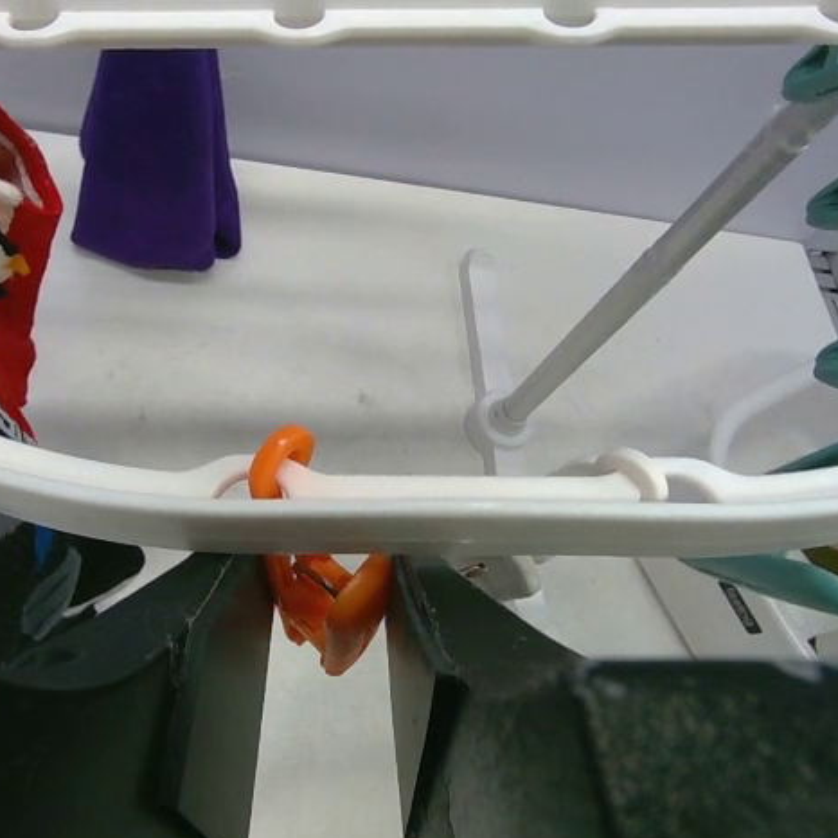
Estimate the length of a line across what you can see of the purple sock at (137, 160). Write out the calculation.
Real span ≈ 11.4 cm
Endpoints: (83, 160), (229, 160)
Span in pixels = 229 − 83 = 146 px
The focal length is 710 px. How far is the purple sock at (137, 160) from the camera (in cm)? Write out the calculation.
Depth = focal length × real span / span in pixels = 710 × 11.4 / 146 = 55.4 cm
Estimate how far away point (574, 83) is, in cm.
65.5
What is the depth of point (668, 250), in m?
0.419
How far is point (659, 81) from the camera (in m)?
0.656
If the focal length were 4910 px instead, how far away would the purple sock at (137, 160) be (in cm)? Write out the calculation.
Depth = focal length × real span / span in pixels = 4910 × 11.4 / 146 = 383.4 cm
